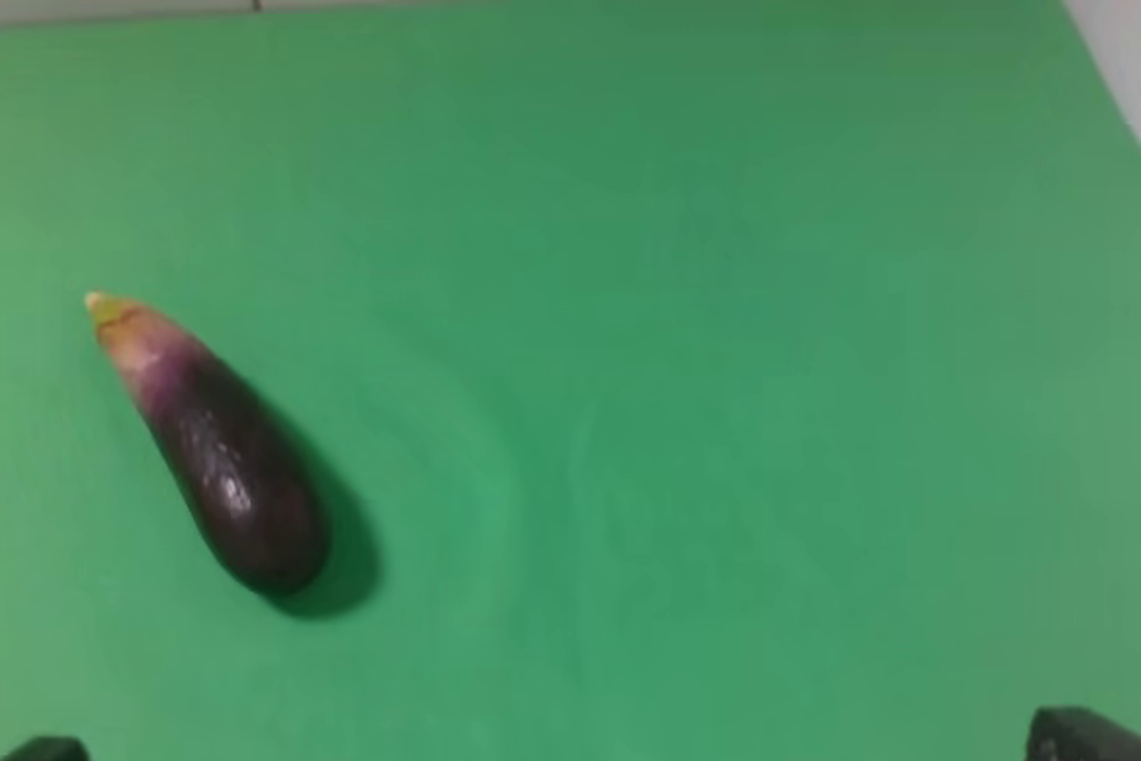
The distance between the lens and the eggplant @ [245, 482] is 40.7 cm.
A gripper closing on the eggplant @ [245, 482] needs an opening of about 3.8 cm.
